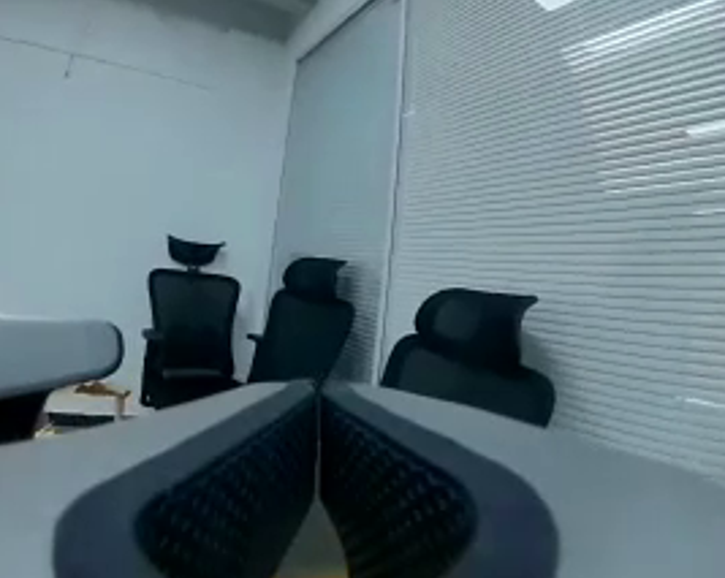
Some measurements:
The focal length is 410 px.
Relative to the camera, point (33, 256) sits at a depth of 177.8 cm.
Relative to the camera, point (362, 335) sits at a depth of 151.1 cm.
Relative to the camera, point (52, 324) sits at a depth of 14.0 cm.
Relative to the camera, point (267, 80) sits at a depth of 232.2 cm.
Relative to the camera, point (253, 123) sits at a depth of 230.3 cm.
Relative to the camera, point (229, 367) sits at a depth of 208.8 cm.
